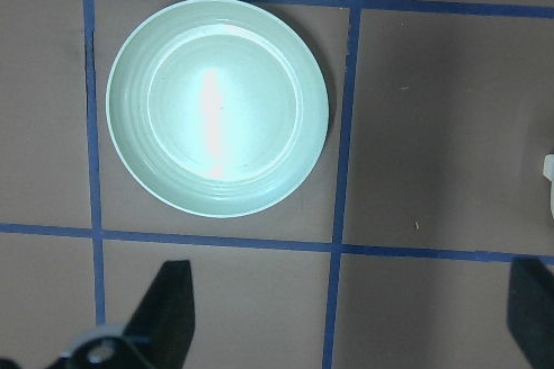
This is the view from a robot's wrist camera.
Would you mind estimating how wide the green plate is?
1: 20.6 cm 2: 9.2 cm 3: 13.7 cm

1

